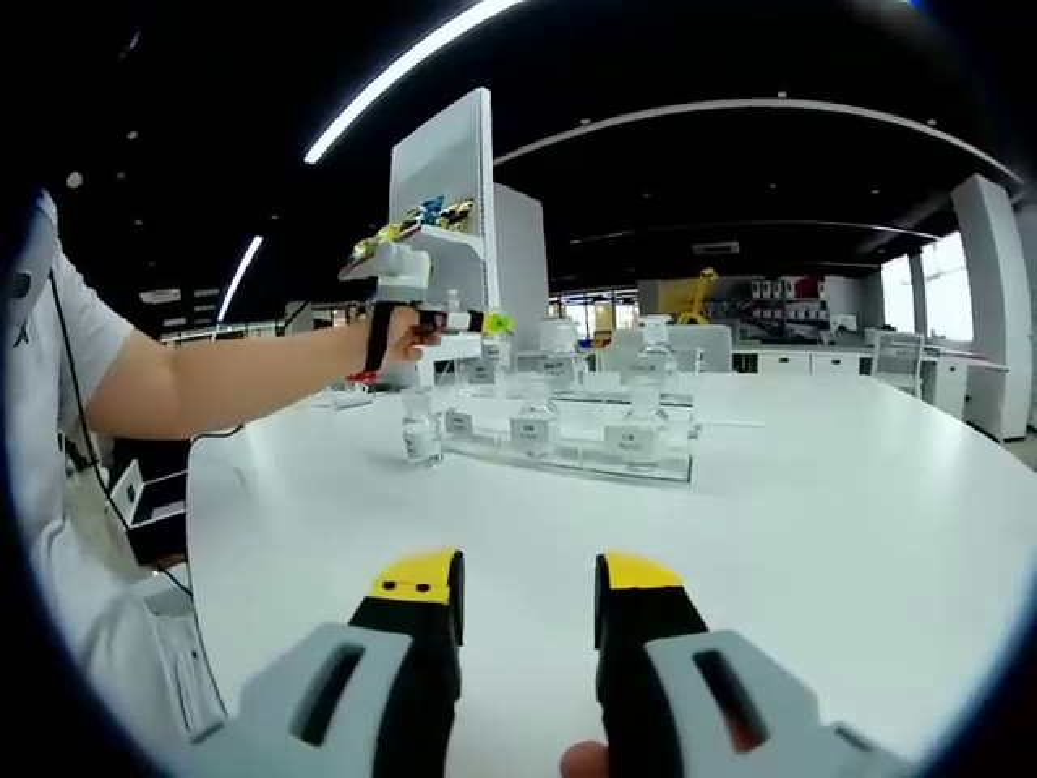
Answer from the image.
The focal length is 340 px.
Prompt: What's the bottle located at (535, 425)'s width?
(a) 1.3 cm
(b) 4.7 cm
(c) 2.5 cm
(d) 0.7 cm
Response: b

Prompt: Actual length of the bottle located at (535, 425), please.
(a) 5.8 cm
(b) 3.7 cm
(c) 9.0 cm
(d) 2.4 cm
Response: c

